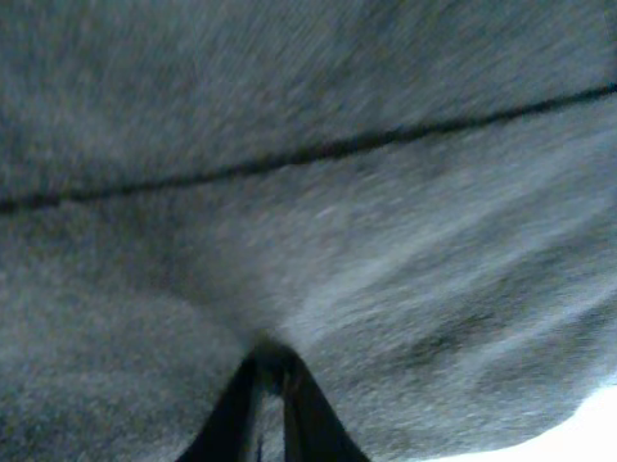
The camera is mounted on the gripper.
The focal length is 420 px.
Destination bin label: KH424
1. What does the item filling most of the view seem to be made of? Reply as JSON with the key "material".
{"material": "fabric"}
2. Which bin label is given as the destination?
The destination bin label is KH424.
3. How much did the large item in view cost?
Can't tell from the photo.
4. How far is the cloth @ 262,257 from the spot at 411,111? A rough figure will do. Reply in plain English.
Around 4 centimetres, point to point.
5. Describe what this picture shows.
A close-up of grey, slightly fuzzy cloth with a dark line running across it, folds in its surface, dark gripper tips at the bottom edge and a bright white patch in the lower right corner.
